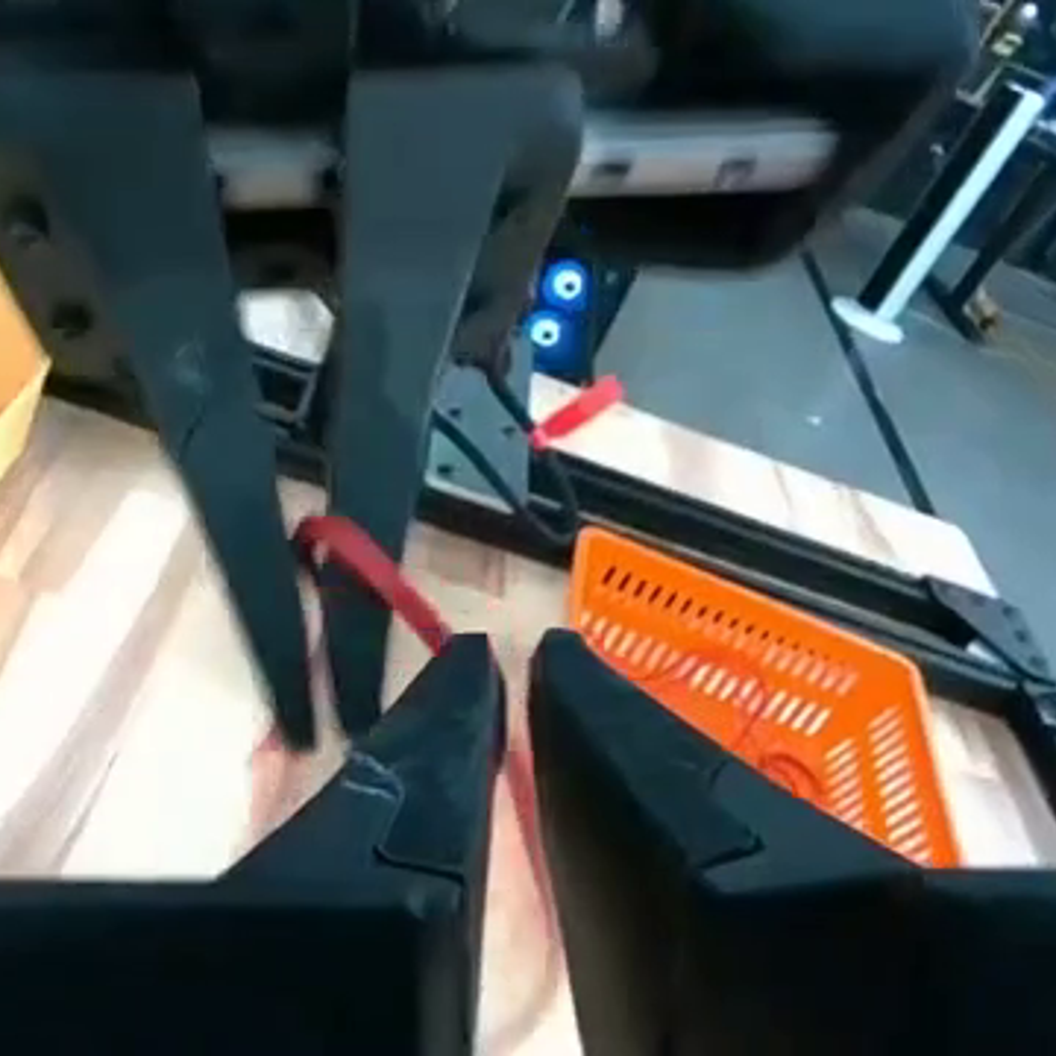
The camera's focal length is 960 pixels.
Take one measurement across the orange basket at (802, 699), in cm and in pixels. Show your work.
True size ≈ 15.5 cm
Edge pixels: (574, 569), (936, 776)
Apparent size = √((936 − 574)² + (776 − 569)²) = 417 px
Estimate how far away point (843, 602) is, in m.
0.514
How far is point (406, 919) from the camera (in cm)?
3.4
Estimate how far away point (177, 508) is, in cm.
40.5
